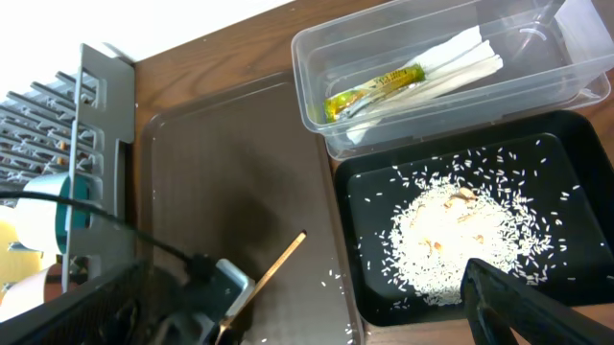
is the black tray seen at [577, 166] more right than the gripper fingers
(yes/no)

Yes.

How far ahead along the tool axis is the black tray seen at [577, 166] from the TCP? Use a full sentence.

Measured along the approach axis, the fingertips are short of the black tray seen at [577, 166] by 23.8cm.

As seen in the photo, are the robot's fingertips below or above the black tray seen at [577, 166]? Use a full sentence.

In the photo, the robot's fingertips are below the black tray seen at [577, 166].

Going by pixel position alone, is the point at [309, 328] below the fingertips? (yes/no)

Yes.

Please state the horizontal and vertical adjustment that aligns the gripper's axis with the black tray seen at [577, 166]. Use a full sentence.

To line the gripper up with the black tray seen at [577, 166] in its own frame, it should move 29.6cm right and 6.4cm down.

